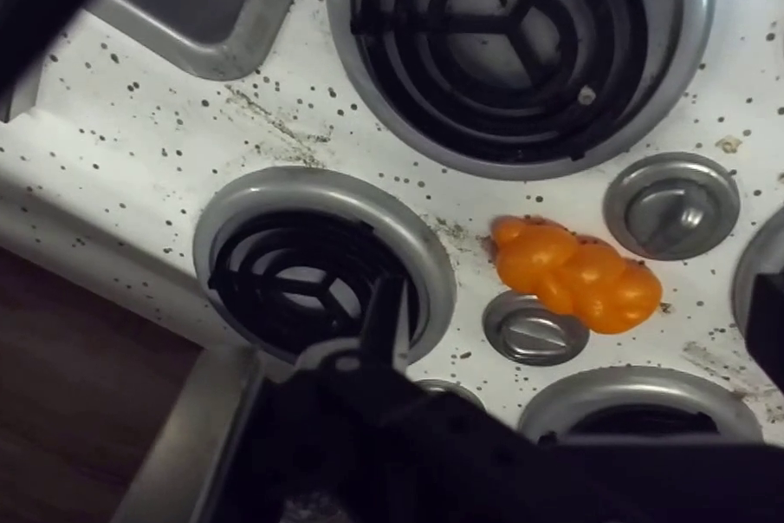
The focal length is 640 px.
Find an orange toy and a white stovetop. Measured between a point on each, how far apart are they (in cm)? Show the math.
Orange toy: at (564, 268), depth ≈ 27.3 cm
White stovetop: at (82, 183), depth ≈ 31.5 cm
Offset across the image ≈ 23.6 cm
Depth offset = 31.5 - 27.3 = 4.2 cm
Total distance = √(offset across the image² + depth offset²) = √(23.6² + 4.2²) = 24.0 cm
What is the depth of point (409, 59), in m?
0.23
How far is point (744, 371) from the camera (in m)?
0.32
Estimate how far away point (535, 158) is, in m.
0.25
